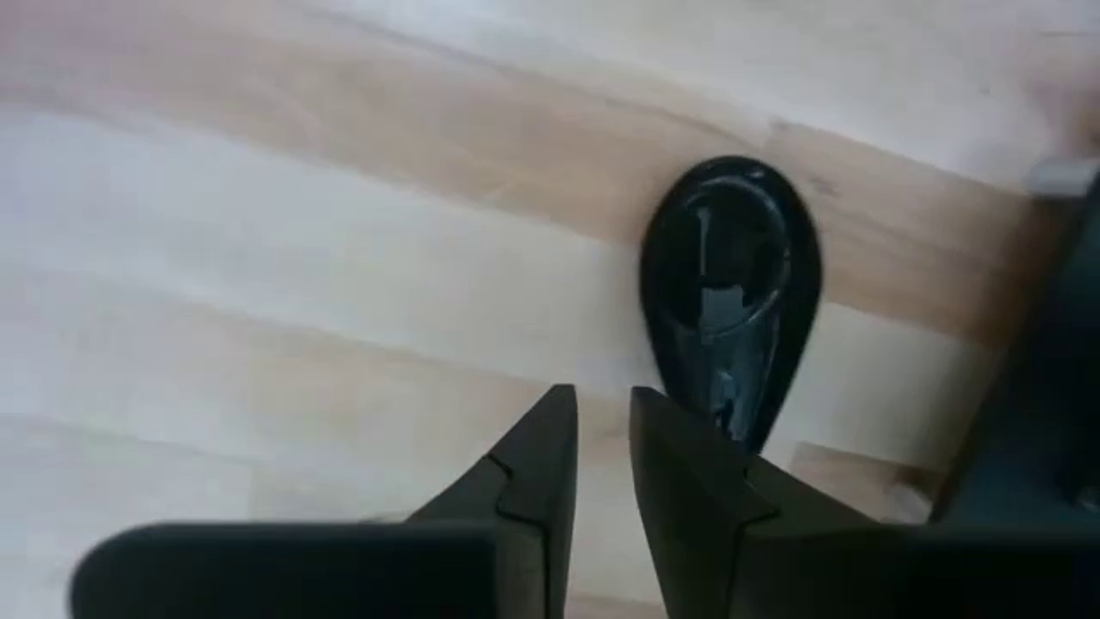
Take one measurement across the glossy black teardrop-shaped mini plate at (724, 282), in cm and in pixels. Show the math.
Physical span ≈ 4.9 cm
Opposite edges: (640, 261), (810, 329)
Span in pixels = √((810 − 640)² + (329 − 261)²) = 183 px
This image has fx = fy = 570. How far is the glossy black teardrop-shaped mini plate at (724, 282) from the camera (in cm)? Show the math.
Distance from the camera = focal length × physical span / span in pixels = 570 × 4.9 / 183 = 15.3 cm
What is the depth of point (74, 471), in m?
0.155
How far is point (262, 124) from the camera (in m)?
0.139
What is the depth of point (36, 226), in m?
0.139
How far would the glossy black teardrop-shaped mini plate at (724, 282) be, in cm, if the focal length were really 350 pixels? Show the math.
Distance from the camera = focal length × physical span / span in pixels = 350 × 4.9 / 183 = 9.4 cm
